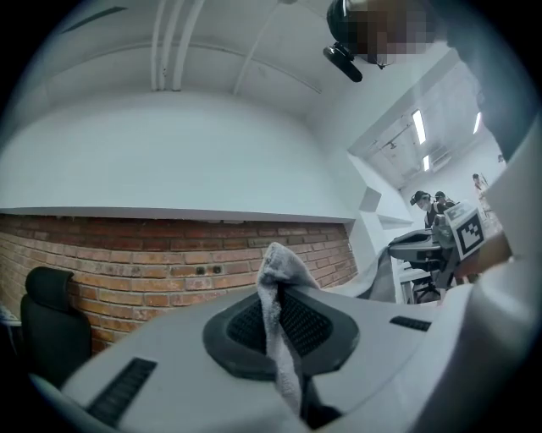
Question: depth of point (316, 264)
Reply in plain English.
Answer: 78.2cm from the camera.

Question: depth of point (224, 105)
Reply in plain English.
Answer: 93.2cm from the camera.

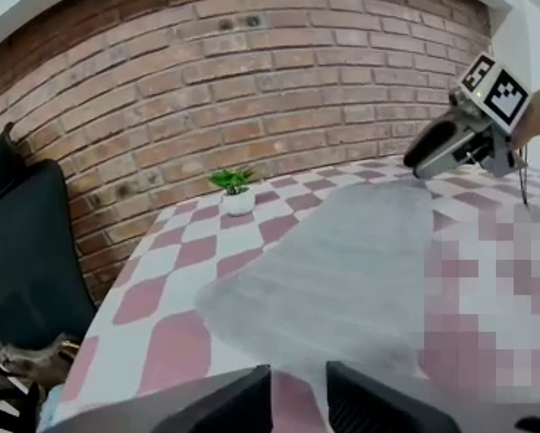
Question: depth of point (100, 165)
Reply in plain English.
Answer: 56.6cm from the camera.

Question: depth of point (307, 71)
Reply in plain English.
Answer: 59.1cm from the camera.

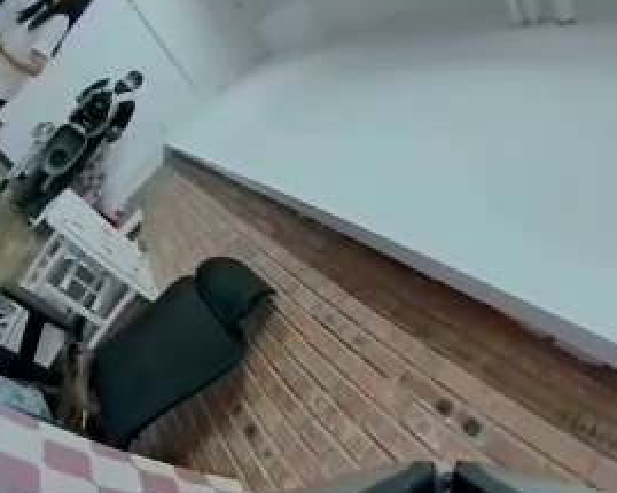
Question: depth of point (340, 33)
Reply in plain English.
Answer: 299.5cm from the camera.

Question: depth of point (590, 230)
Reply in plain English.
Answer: 48.8cm from the camera.

